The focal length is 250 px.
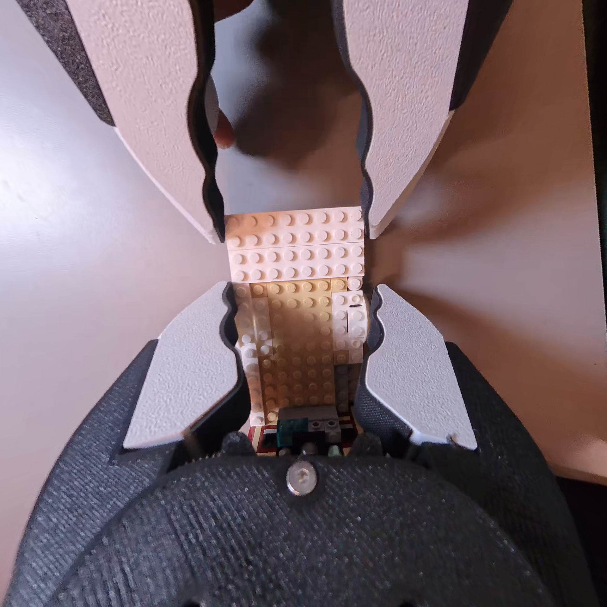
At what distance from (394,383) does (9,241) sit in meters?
0.20

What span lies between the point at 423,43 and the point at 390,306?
7.9cm

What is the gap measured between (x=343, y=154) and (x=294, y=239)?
0.179ft

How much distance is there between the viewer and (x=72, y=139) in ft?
0.41

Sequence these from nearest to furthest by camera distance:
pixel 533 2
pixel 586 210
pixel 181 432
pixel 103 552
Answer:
pixel 103 552 → pixel 181 432 → pixel 533 2 → pixel 586 210

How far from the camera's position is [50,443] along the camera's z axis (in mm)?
165

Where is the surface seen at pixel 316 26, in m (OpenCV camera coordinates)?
(0.006, -0.130, 0.119)

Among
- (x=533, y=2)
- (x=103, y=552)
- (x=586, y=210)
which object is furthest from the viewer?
(x=586, y=210)

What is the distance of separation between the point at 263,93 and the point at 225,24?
1.24 inches

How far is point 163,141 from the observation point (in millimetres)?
77

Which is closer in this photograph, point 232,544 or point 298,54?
point 232,544

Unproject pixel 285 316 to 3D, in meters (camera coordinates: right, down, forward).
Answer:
(-0.009, 0.007, 0.131)

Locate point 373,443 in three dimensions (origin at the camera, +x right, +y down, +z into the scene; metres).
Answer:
(0.016, 0.032, 0.059)

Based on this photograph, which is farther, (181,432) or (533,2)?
(533,2)

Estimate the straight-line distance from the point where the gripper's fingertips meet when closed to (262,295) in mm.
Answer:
26

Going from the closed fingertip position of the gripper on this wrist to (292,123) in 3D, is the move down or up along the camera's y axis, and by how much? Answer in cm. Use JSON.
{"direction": "up", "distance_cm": 8.1}

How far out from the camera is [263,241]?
0.12 m

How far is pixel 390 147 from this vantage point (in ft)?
0.26

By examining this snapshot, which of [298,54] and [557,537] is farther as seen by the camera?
[298,54]

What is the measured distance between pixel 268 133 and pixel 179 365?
119 millimetres

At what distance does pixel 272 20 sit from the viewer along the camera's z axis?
11.8 cm

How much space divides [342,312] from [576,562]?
9.9 centimetres

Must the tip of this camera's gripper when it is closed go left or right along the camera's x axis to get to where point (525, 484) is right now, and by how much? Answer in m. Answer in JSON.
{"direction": "right", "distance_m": 0.046}

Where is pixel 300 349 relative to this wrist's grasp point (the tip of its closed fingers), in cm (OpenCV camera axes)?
(-0.1, 3.3, -0.9)

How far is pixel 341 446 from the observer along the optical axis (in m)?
0.12

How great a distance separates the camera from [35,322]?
14.7 centimetres

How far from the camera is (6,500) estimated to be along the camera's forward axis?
0.17 metres
